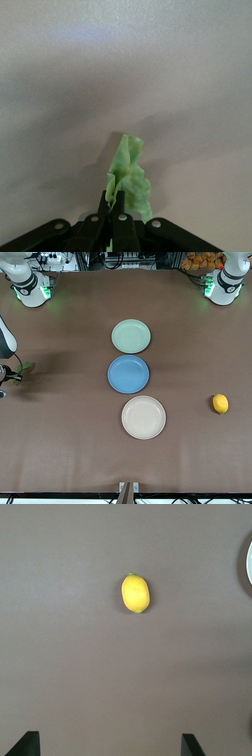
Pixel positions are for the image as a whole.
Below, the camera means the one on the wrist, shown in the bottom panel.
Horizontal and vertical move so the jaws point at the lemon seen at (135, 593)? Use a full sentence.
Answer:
Depth aside, aligning with the lemon seen at (135, 593) needs a move of 31 millimeters to the right and 164 millimeters up.
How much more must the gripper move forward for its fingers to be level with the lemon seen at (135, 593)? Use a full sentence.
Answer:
The along-axis distance from the fingertips to the lemon seen at (135, 593) works out to 385 millimeters.
